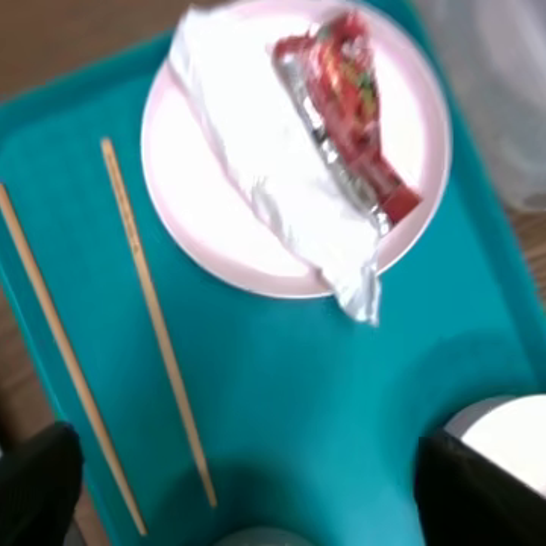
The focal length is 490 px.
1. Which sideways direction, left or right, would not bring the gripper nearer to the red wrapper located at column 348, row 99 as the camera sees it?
Left.
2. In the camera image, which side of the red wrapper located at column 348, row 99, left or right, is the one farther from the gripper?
Right.
